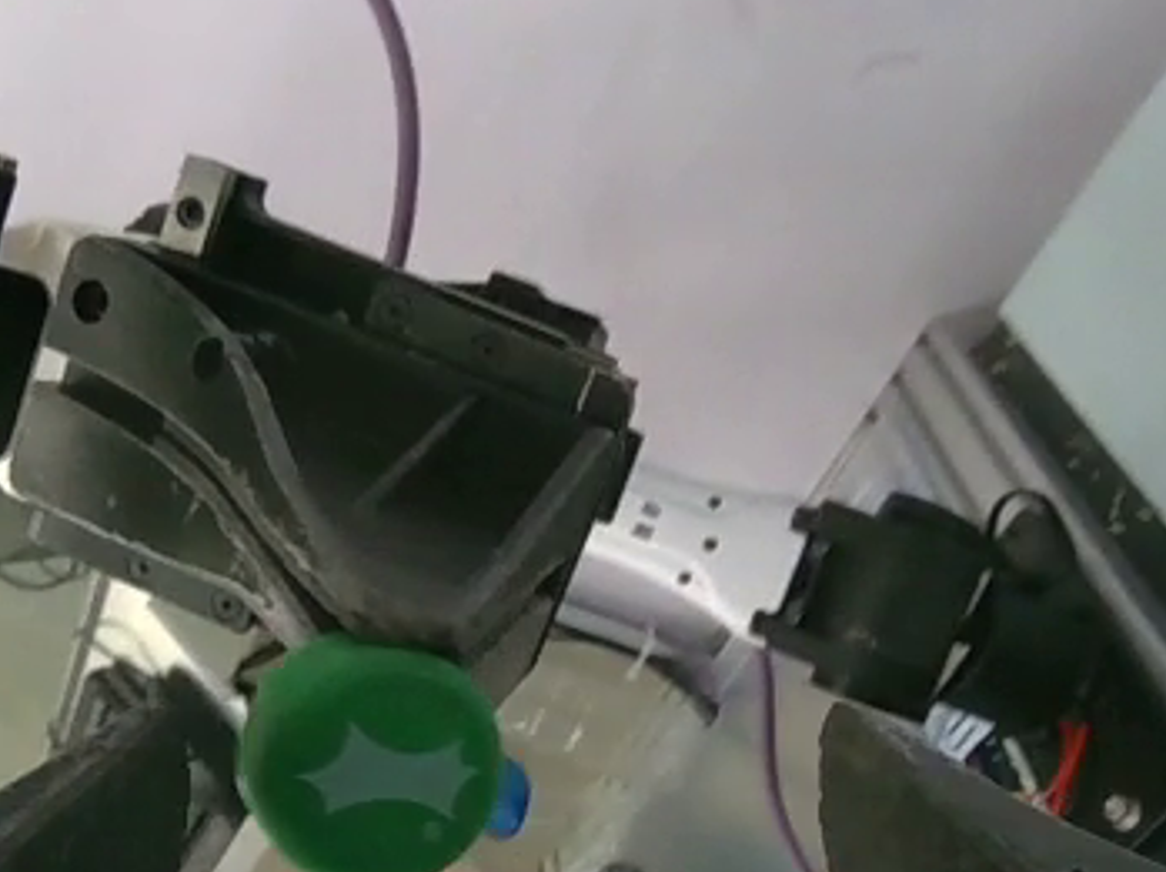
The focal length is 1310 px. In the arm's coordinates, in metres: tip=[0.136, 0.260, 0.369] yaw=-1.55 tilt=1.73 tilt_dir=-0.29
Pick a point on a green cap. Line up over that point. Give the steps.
Green cap: at (369, 753)
Where the gripper would land: (501, 716)
Offset right in the picture ≈ -0.010 m
Offset up in the picture ≈ -0.003 m
Picture right, in the arm's axes = (cos(yaw), sin(yaw)) = (cos(-1.55), sin(-1.55)) = (0.021, -1.000)
Picture up, in the arm's axes = (-sin(yaw), cos(yaw)) = (1.000, 0.021)
Move = offset right * picture right + offset up * picture up = -0.010 * (0.021, -1.000) + (-0.003) * (1.000, 0.021) = (-0.003, 0.010) m
Goal = tip + move = (0.136, 0.260) + (-0.003, 0.010) = (0.133, 0.270) m
Length of the move = sqrt((-0.003)^2 + 0.010^2) = 0.010 m
Lined up before moving (within 0.02 m)? 0.010 < 0.02, so yes
